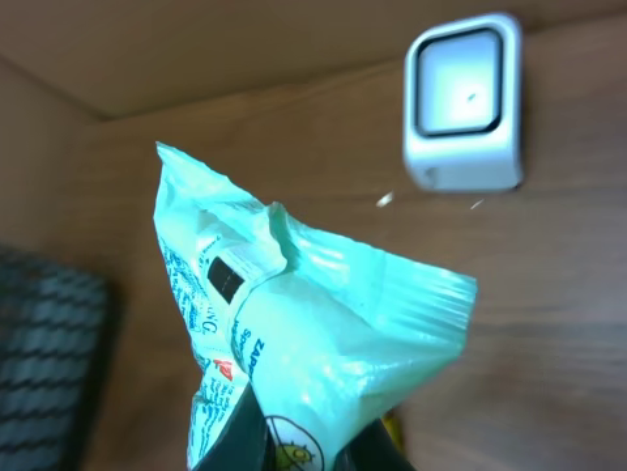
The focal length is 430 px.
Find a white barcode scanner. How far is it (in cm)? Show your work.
Position in the image: (463, 56)
Endpoints: (405, 102), (519, 102)
Size in the image = 519 - 405 = 114 px
Physical size ~ 8.9 cm
Depth = focal length * physical size / size in the image = 430 * 8.9 / 114 = 33.6 cm
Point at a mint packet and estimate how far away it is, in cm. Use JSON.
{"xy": [327, 321], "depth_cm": 8.0}
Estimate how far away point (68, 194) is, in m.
0.848
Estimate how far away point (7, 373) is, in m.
0.489
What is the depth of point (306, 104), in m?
0.538
